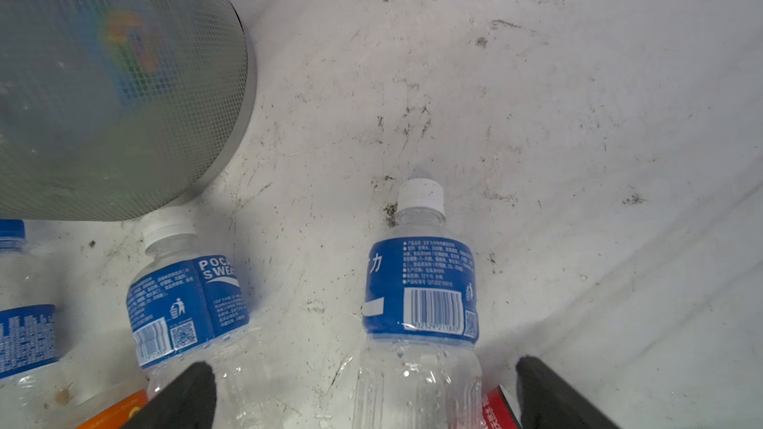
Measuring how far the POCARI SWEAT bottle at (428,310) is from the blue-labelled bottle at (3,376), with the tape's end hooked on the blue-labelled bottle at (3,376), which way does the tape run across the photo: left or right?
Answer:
right
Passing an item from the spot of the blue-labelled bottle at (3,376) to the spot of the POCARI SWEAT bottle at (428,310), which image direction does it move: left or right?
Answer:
right
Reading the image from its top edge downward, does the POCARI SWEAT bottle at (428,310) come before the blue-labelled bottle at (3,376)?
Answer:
yes
